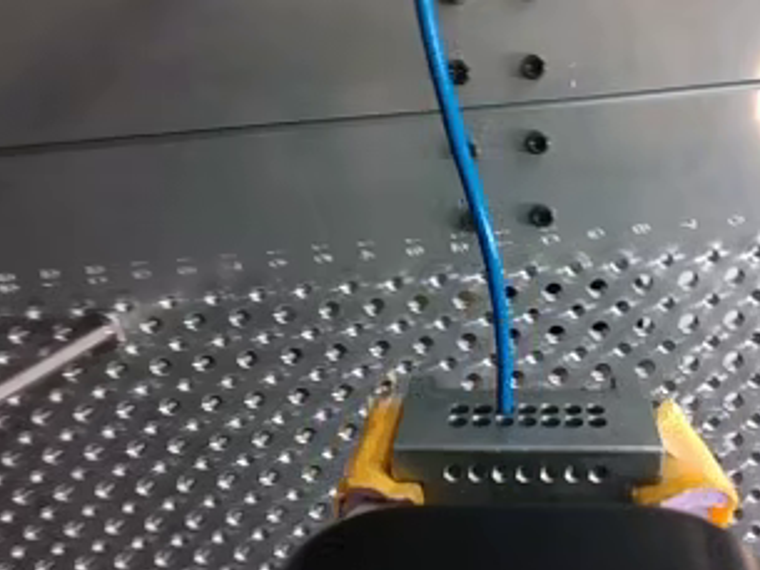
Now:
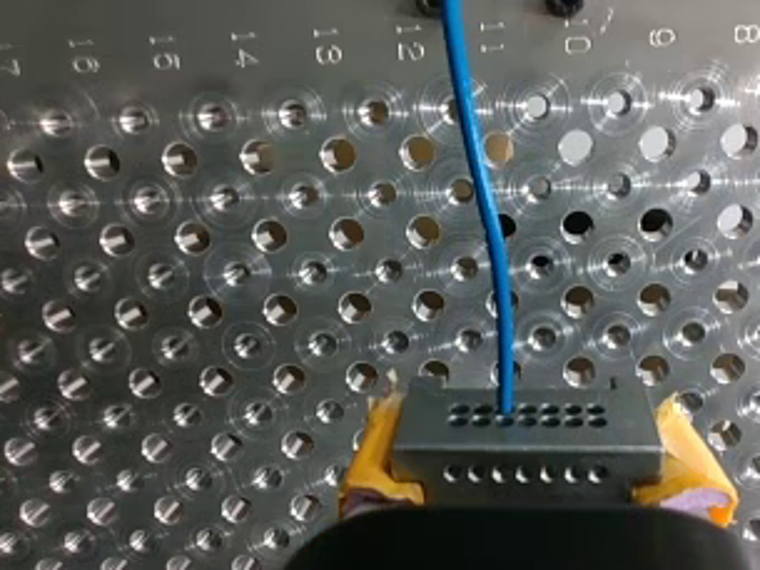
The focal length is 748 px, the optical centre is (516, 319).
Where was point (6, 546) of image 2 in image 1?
[218, 537]
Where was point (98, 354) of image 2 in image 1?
[280, 419]
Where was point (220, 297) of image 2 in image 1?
[352, 383]
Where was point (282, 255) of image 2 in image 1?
[388, 358]
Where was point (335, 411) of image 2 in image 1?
hidden
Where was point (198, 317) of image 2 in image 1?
[338, 395]
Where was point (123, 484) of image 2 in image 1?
[292, 495]
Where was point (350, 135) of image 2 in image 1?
[425, 292]
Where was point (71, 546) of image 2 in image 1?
[259, 535]
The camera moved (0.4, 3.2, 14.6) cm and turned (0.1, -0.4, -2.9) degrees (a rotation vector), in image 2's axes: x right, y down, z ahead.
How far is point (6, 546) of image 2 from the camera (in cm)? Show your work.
Match in image 1: (218, 537)
Lens distortion: small
Without the rotation = (218, 537) rotated by (-0.1, 0.4, 2.9) degrees = (213, 523)
Parallax in x = 213 - 6 = 207 px
Pixels from centre = 213 - 516 = -303 px
Depth = (focal length · move right - pixels from centre · move ahead) / parallax = (748 · 0.4 - (-303) · 14.6) / 207 = (299.2 - (-4423.8)) / 207 = 4723 / 207 = 22.8 cm
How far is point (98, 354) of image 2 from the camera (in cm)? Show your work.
Match in image 1: (280, 419)
Lens distortion: small
Without the rotation = (280, 419) rotated by (-0.1, 0.4, 2.9) degrees = (281, 408)
Parallax in x = 281 - 98 = 183 px
Pixels from centre = 281 - 516 = -235 px
Depth = (focal length · move right - pixels from centre · move ahead) / parallax = (748 · 0.4 - (-235) · 14.6) / 183 = (299.2 - (-3431)) / 183 = 3730.2 / 183 = 20.4 cm
